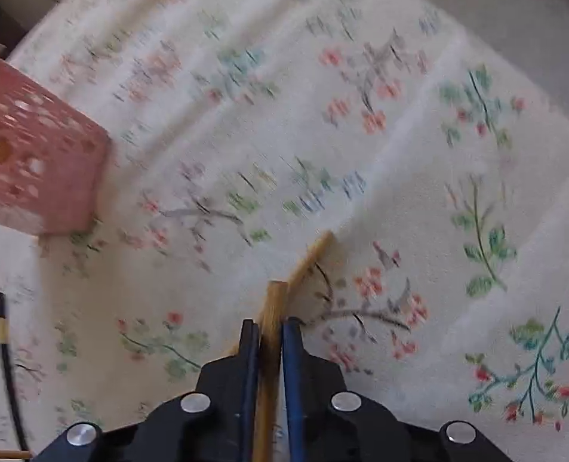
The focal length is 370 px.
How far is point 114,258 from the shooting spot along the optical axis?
181mm

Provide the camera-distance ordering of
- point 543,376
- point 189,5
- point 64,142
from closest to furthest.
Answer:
point 543,376 → point 64,142 → point 189,5

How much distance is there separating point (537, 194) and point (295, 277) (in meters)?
0.102

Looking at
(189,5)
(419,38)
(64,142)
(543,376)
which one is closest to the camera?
(543,376)

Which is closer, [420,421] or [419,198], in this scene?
[420,421]

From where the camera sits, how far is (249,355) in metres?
0.097

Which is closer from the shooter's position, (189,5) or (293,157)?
(293,157)

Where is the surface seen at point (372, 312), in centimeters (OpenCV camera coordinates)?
(3.3, 3.0, 13.1)

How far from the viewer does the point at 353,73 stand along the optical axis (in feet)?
0.532

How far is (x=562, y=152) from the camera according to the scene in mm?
117

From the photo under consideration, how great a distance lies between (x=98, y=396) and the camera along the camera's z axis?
16.2cm

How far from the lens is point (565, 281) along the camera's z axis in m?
0.105

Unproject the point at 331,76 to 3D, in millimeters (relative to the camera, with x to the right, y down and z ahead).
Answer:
(23, -75, 166)

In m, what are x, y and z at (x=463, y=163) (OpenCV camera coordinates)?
(0.071, -0.027, 0.132)

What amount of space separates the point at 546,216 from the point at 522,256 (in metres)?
0.019

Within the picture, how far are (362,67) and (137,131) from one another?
134mm

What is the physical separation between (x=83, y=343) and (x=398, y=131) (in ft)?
0.629

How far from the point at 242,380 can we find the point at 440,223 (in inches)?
3.62

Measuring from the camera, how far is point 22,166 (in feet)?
0.496

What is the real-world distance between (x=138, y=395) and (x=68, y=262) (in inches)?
3.75

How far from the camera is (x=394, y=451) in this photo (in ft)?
0.200

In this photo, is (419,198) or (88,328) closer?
(419,198)

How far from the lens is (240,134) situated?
0.174 metres
